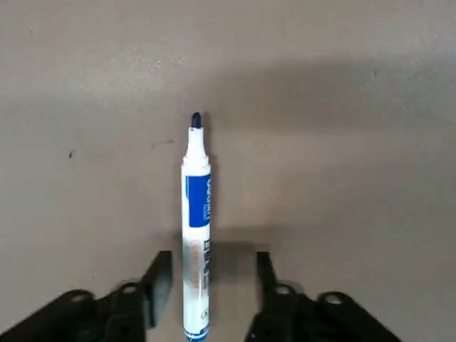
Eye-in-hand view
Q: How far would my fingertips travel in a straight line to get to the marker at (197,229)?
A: 0.027 m.
